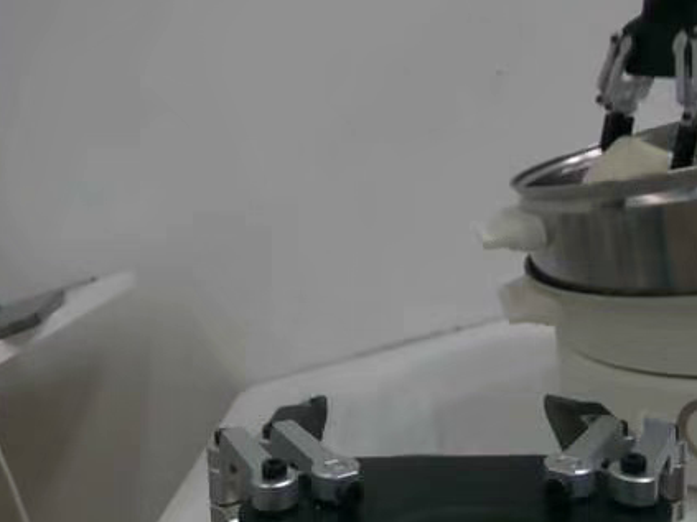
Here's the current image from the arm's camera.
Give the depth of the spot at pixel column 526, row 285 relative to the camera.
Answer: 16.5in
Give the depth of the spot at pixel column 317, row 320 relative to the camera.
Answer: 30.8in
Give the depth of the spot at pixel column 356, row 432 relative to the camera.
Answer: 22.4in
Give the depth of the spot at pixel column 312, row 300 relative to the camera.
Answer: 30.6in
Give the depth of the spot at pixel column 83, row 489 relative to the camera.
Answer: 34.3in
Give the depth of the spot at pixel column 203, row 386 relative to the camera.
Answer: 32.3in
